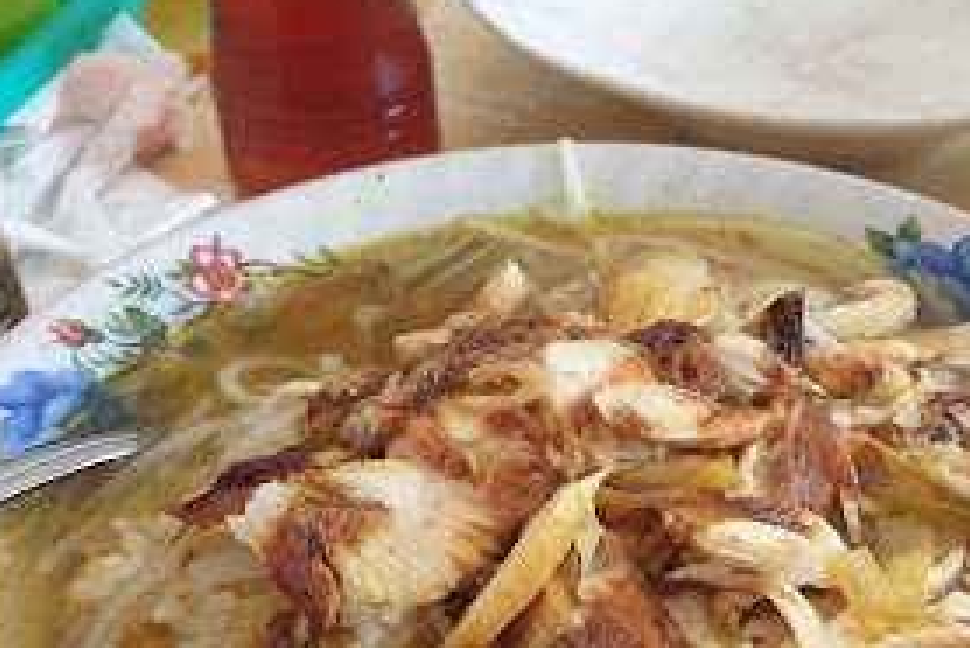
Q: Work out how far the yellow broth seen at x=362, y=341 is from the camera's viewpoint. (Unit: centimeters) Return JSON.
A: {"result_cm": 43.0}
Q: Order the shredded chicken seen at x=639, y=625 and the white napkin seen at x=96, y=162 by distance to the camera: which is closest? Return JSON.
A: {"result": "shredded chicken"}
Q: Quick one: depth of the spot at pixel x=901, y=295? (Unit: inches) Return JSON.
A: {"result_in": 16.6}
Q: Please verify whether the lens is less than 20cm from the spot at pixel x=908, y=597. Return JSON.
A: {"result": false}
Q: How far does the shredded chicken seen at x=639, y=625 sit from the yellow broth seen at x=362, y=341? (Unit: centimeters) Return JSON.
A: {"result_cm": 10.4}
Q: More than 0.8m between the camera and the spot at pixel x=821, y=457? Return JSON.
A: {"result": false}
